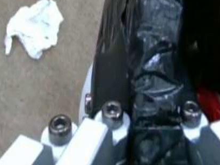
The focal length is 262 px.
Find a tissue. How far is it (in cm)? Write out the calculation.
Location: (34, 27)
Opposite edges: (8, 23), (58, 31)
Size in pixels = √((58 - 8)² + (31 - 23)²) = 51 px
True size ≈ 10.2 cm
Depth = focal length · true size / size in pixels = 262 · 10.2 / 51 = 52.4 cm
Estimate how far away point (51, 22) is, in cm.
54.6
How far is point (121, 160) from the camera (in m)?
0.095
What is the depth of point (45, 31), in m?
0.536
